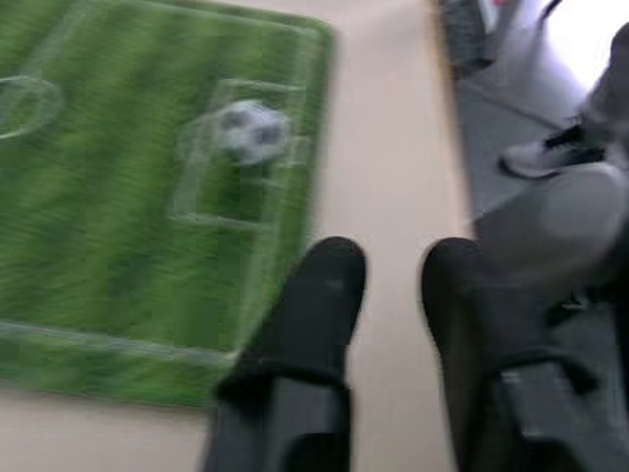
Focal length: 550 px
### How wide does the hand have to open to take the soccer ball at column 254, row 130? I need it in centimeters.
2.6

